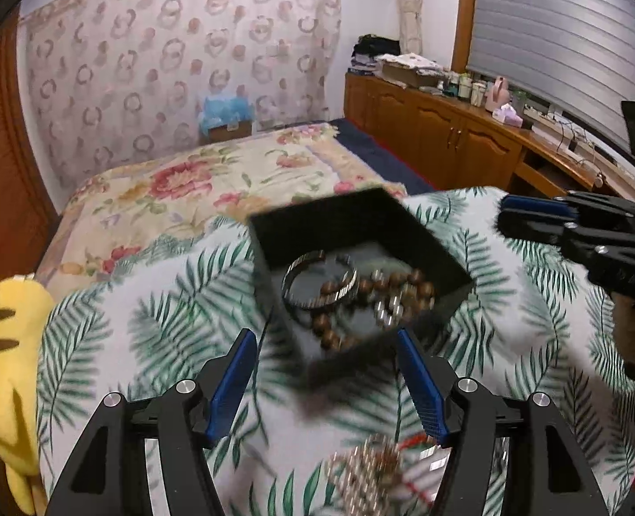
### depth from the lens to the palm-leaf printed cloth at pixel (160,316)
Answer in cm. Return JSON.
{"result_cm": 20.0}

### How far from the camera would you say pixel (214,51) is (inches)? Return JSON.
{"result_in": 52.1}

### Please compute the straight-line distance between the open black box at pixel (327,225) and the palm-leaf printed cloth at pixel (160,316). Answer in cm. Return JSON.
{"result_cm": 16.7}

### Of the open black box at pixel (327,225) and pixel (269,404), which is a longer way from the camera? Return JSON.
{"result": "open black box at pixel (327,225)"}

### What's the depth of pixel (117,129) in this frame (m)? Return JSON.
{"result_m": 1.315}

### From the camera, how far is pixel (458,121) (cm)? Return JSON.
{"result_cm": 116.3}

